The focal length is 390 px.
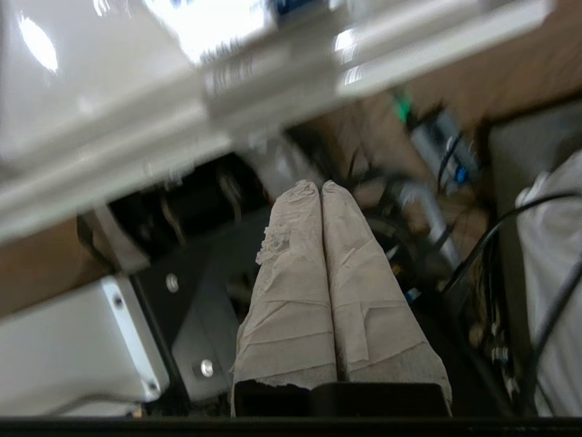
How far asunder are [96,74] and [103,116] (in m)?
0.057

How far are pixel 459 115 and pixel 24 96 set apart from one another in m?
0.844

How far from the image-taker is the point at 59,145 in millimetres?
548

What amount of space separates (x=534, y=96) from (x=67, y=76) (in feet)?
3.018

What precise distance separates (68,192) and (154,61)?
19.7cm

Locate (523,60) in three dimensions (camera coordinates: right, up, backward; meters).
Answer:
(0.512, 0.346, -0.855)

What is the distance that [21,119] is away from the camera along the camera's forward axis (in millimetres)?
526

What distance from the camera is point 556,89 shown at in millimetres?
868

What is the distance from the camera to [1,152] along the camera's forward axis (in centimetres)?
55.5

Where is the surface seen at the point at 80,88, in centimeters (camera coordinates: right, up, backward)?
(-27.4, 16.9, -50.1)

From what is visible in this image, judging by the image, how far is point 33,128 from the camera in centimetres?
53.3

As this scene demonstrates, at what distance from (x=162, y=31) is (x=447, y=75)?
0.659m

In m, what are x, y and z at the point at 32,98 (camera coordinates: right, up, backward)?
(-0.342, 0.159, -0.508)

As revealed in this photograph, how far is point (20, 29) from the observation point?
0.460 m

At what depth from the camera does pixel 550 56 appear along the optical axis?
854 millimetres

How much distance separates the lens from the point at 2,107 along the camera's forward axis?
1.693ft

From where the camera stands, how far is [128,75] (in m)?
0.494
